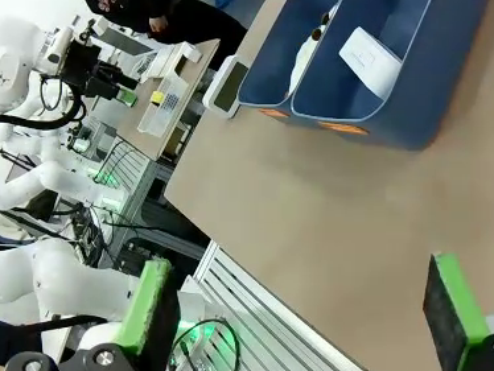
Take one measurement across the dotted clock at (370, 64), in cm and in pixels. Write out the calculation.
Actual span ≈ 5.0 cm
Opposite edges: (359, 78), (385, 47)
Apparent span = sqrt((385 - 359)^2 + (78 - 47)^2) = 40 px
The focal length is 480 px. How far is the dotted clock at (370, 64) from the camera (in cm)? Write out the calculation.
Distance from the camera = focal length * actual span / apparent span = 480 * 5.0 / 40 = 60.0 cm
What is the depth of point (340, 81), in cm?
68.6
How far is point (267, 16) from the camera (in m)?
1.19
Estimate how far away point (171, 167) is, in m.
2.09
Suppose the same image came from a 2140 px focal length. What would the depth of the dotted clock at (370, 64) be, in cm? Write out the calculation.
Distance from the camera = focal length * actual span / apparent span = 2140 * 5.0 / 40 = 267.5 cm
